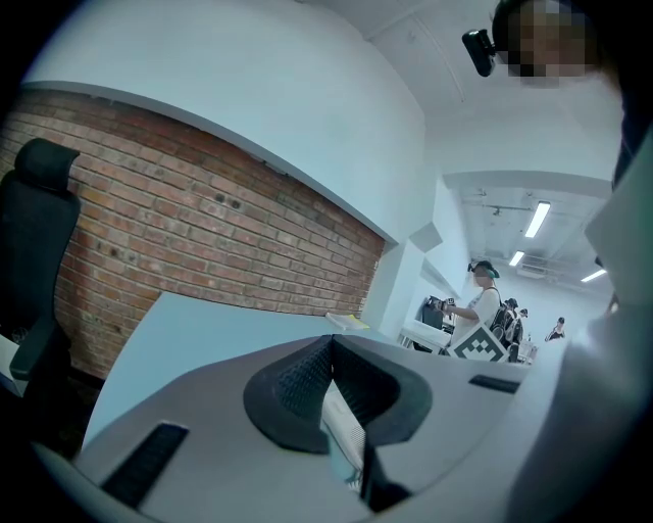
Operator: Camera distance of point column 268, row 238, in centimeters? Leave out the unit.
Robot: 70.2
Operator: What distance separates point column 341, row 262 from the camera, in centimeters? Leave out the unit.
Robot: 99.5
Operator: What's the spatial distance between point column 231, row 216 and point column 366, row 157, in centimeters? Leave out the unit.
Robot: 79.3
Operator: How far from the camera would you say point column 319, row 349 is, in centimeters? Leave out the unit.
Robot: 9.2
Operator: What's the z-distance of point column 231, row 216 from the camera, in centimeters? Leave out the unit.
Robot: 58.5
Operator: Which has more distance from the camera: point column 204, row 334 or point column 235, row 291?
Robot: point column 235, row 291
Operator: Estimate the camera's range to point column 366, row 157. Report lengths in centimeters. Leave out the unit.
Robot: 79.9
